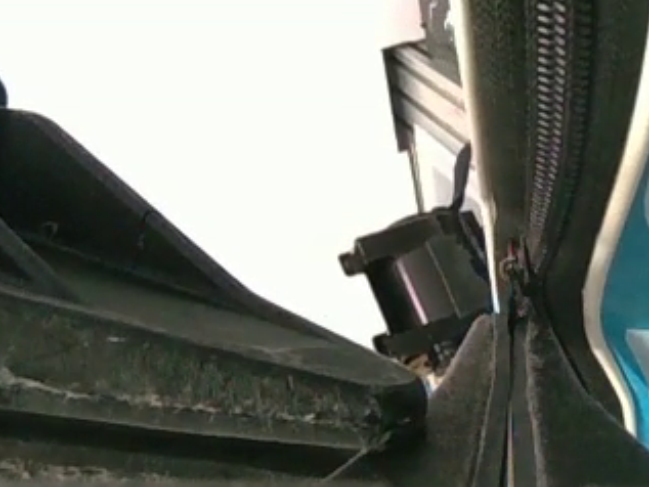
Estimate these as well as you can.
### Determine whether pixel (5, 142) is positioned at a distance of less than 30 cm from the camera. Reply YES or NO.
YES

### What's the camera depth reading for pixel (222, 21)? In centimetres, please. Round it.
71

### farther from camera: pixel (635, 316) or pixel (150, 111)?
pixel (150, 111)

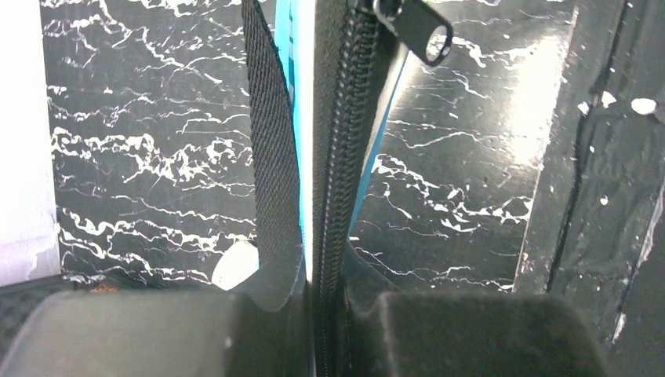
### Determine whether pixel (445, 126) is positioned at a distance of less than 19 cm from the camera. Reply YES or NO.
NO

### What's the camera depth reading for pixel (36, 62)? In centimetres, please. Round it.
52

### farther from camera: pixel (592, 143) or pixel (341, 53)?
pixel (592, 143)

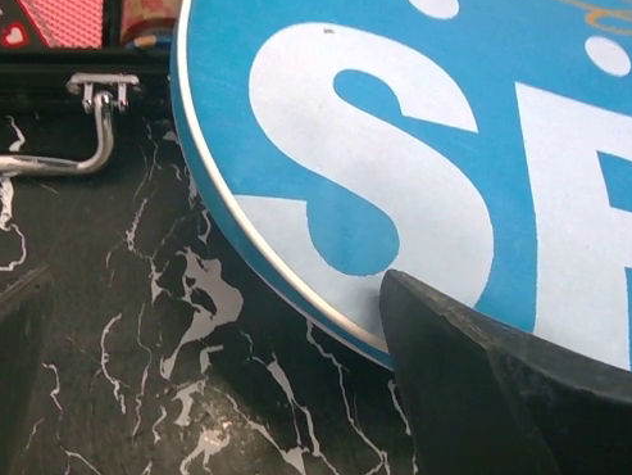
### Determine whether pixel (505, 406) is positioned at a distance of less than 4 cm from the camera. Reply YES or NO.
NO

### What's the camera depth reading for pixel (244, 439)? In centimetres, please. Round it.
22

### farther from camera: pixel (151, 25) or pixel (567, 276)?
pixel (151, 25)

